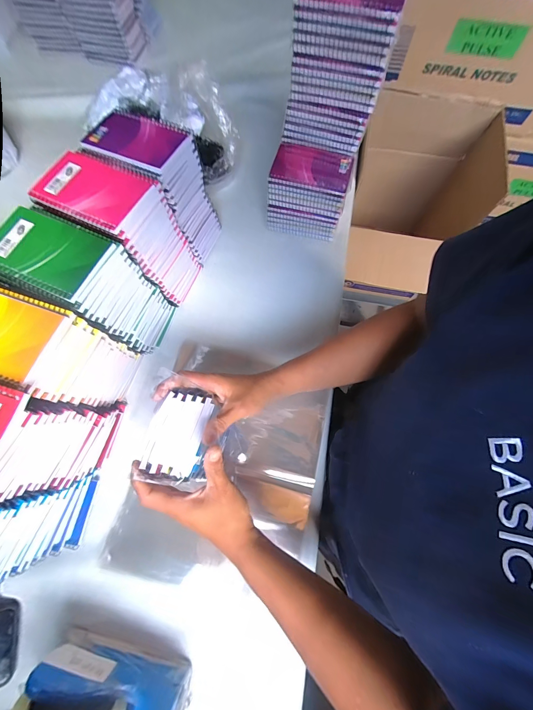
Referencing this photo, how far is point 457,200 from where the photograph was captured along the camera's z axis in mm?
947

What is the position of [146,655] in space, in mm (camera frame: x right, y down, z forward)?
(-144, 362, 352)

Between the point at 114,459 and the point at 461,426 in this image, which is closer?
the point at 461,426

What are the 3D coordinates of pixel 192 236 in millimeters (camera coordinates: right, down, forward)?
(-126, -202, 496)

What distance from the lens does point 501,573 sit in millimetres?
154

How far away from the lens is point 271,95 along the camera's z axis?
716 millimetres

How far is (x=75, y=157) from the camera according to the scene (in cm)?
36.9

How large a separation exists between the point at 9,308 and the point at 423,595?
0.43 metres

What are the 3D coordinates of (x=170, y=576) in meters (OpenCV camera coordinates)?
(-0.127, 0.293, 0.385)

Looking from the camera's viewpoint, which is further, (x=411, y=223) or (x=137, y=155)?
(x=411, y=223)

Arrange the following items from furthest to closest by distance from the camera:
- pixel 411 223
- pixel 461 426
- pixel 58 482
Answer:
pixel 411 223, pixel 58 482, pixel 461 426

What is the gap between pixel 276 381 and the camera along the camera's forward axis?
35.9 cm

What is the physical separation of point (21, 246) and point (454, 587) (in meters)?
0.48

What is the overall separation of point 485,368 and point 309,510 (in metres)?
0.32

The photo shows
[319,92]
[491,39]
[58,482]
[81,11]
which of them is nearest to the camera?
[58,482]

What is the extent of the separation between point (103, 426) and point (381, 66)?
1.991 feet

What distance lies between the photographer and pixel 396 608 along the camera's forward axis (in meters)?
0.22

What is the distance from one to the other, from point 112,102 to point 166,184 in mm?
350

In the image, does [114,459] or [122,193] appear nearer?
[122,193]

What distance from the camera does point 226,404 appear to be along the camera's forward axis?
33.4 cm

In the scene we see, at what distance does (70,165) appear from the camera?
0.36 metres

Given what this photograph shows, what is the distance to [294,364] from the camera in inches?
14.34

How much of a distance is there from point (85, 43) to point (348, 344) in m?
1.02
